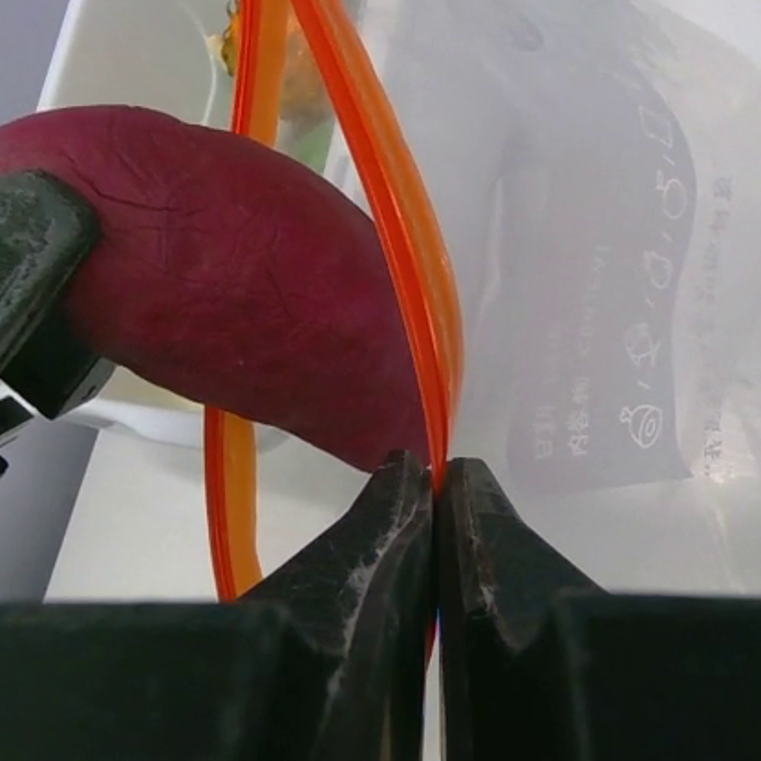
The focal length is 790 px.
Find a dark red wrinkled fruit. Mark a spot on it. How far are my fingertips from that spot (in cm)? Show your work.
Where the fingertips would meet: pixel (436, 476), depth: about 14.9 cm
Dark red wrinkled fruit: pixel (231, 299), depth: about 14.0 cm
Forward = object depth - fingertip depth = 14.0 - 14.9 = -0.9 cm
Right of the fingertips: about -3.6 cm
Down from the fingertips: about -3.2 cm
Distance = sqrt(forward^2 + right^2 + down^2) = sqrt((-0.9)^2 + (-3.6)^2 + (-3.2)^2) = 4.9 cm
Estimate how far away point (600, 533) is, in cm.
36.8
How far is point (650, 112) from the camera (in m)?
0.424
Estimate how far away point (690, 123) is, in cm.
41.0
